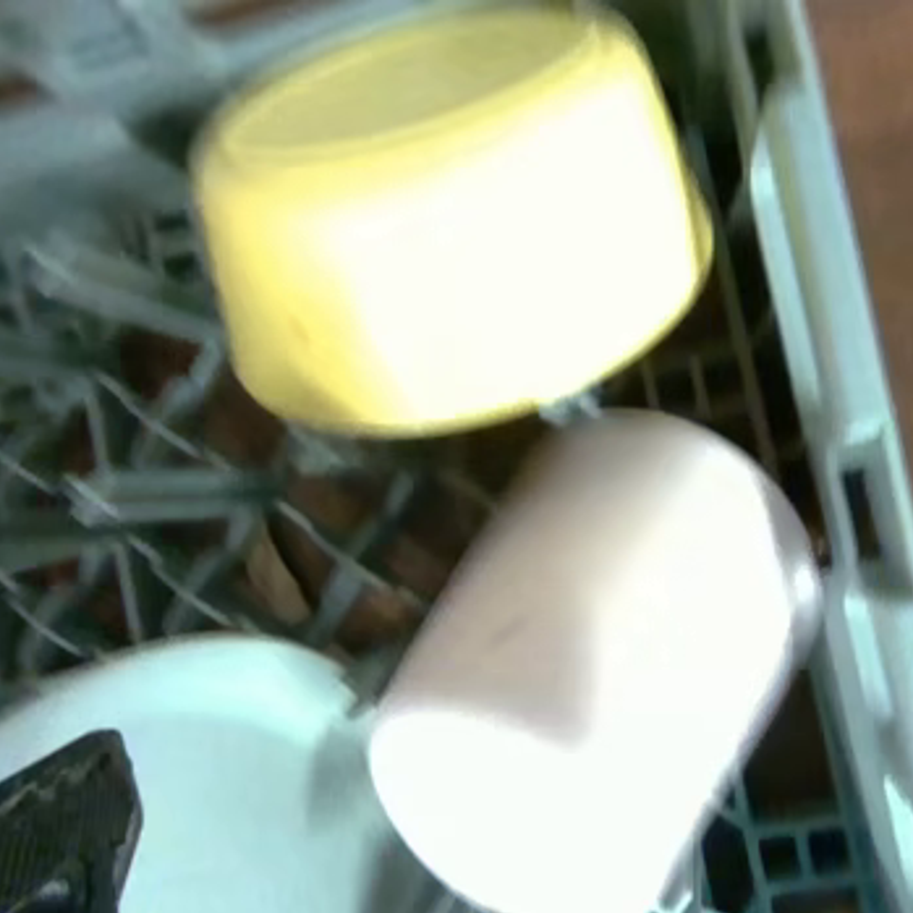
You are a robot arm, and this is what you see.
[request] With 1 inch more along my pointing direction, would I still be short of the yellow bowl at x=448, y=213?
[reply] yes
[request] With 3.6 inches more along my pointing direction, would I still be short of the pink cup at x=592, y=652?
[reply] no
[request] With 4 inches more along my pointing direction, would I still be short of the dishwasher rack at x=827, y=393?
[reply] no
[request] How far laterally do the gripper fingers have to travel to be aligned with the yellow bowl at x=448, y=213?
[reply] From here, 15 millimetres left.
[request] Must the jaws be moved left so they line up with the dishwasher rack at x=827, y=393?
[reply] no
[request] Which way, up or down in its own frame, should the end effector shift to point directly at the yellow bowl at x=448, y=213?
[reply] It's up in the gripper's frame.
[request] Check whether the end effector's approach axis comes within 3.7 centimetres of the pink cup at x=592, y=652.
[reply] yes
